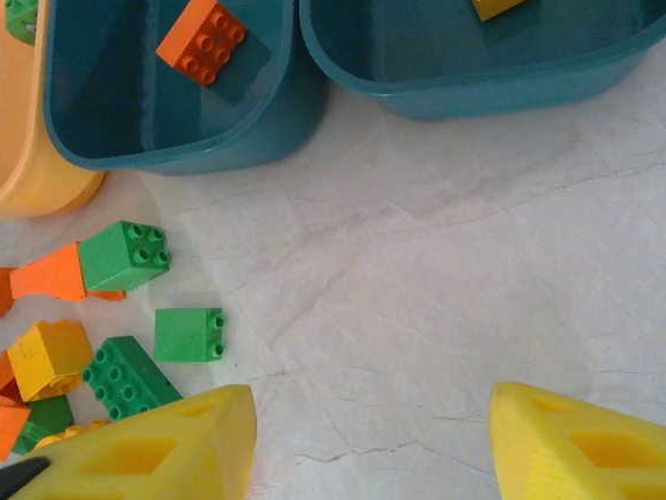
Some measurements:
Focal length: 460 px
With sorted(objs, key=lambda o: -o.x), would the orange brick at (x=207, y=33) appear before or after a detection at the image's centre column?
After
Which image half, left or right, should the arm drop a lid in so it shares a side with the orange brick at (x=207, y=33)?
Left
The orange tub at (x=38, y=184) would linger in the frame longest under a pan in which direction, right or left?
Left
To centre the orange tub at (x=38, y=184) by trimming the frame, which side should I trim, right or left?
Right
